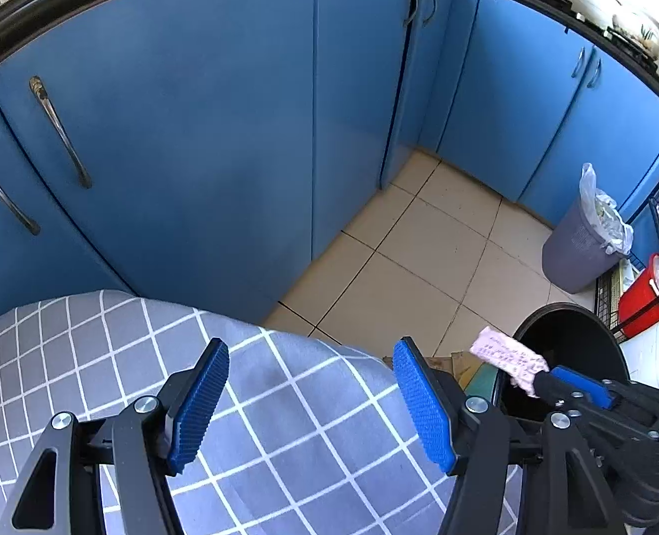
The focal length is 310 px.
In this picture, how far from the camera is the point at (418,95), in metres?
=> 0.801 m.
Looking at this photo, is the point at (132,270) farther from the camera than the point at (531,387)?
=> Yes.
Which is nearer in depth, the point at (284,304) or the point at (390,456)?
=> The point at (390,456).
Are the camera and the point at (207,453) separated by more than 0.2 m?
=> No.
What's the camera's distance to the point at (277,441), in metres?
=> 0.112 m.
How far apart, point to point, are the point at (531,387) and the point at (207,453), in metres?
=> 0.199 m.
